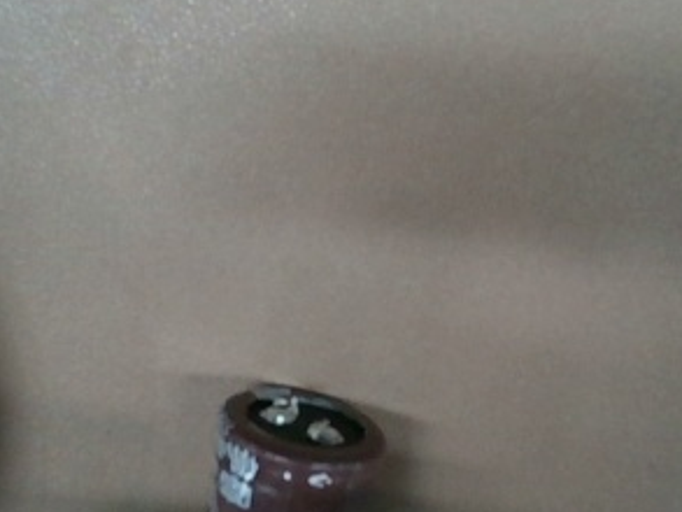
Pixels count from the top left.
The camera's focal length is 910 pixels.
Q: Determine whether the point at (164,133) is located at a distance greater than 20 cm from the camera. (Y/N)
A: N
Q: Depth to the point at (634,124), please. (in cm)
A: Around 15.6 cm
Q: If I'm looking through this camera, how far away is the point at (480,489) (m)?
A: Around 0.172 m
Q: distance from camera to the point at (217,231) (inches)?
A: Around 6.5 in
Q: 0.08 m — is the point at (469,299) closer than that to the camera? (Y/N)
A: N
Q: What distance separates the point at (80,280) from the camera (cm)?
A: Around 17.0 cm
